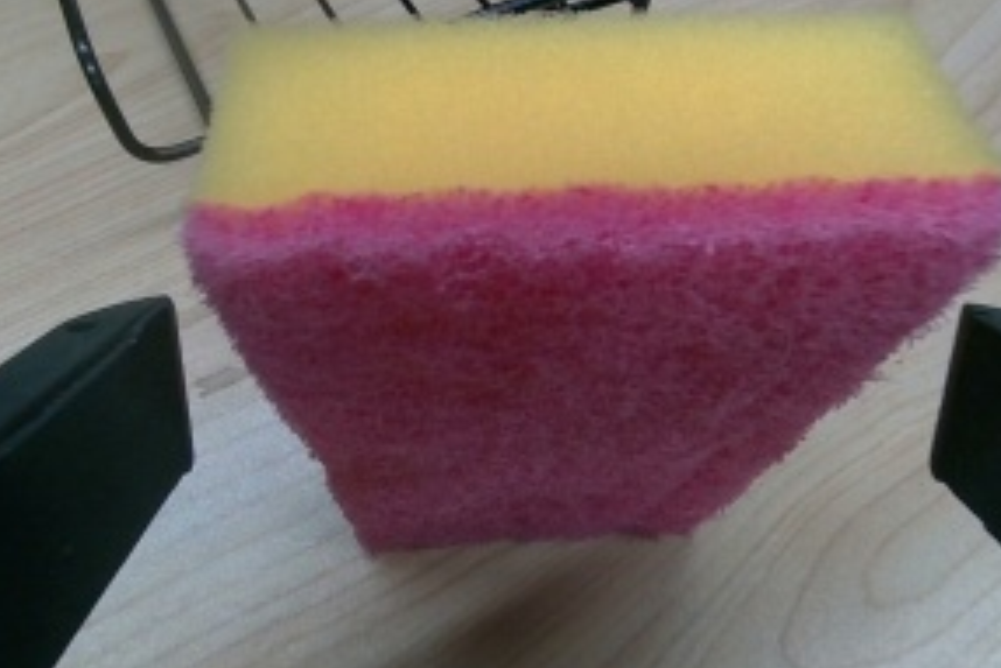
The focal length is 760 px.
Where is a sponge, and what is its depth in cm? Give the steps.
Location: (600, 299)
Endpoints: (208, 298), (998, 253)
Apparent size = √((998 − 208)² + (298 − 253)²) = 791 px
Physical size ≈ 6.5 cm
Distance = focal length × physical size ÷ apparent size = 760 × 6.5 ÷ 791 = 6.2 cm
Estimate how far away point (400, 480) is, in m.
0.110
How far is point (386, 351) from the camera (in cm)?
7.2
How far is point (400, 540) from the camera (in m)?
0.144
